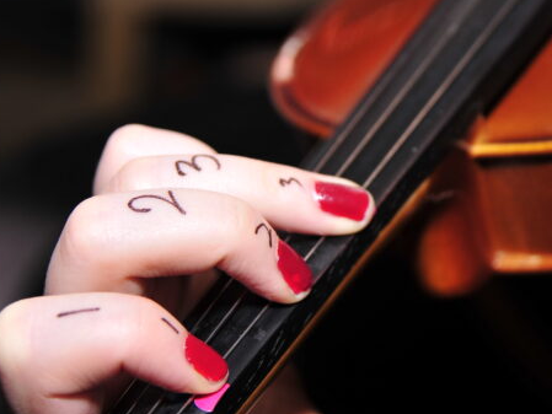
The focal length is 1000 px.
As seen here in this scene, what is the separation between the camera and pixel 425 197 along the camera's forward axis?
39 cm

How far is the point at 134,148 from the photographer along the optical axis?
380 mm

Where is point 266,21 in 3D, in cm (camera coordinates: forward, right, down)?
(152, -1, -28)

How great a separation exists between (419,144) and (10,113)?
129 cm

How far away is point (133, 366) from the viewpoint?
310 millimetres

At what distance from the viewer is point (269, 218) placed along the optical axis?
34cm

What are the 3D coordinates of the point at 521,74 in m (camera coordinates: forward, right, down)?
(0.42, 0.11, -0.06)

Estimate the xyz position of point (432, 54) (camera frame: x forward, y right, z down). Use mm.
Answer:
(419, 66, -65)

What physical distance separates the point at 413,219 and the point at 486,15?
11cm

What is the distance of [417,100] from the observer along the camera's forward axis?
0.40 m

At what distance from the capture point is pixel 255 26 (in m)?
1.55

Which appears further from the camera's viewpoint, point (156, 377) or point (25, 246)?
point (25, 246)

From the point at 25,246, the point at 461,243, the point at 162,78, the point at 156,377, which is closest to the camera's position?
the point at 156,377

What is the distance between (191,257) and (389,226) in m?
0.08

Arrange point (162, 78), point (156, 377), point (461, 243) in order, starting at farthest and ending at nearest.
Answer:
1. point (162, 78)
2. point (461, 243)
3. point (156, 377)

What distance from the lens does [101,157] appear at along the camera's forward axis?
394 mm

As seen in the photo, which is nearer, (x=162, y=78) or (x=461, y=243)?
(x=461, y=243)

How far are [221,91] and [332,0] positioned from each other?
0.21 metres

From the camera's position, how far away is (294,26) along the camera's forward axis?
58.7 inches

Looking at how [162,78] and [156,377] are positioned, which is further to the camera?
[162,78]

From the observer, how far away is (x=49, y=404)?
325 millimetres

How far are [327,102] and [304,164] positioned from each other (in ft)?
0.32

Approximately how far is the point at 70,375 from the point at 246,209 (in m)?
0.07
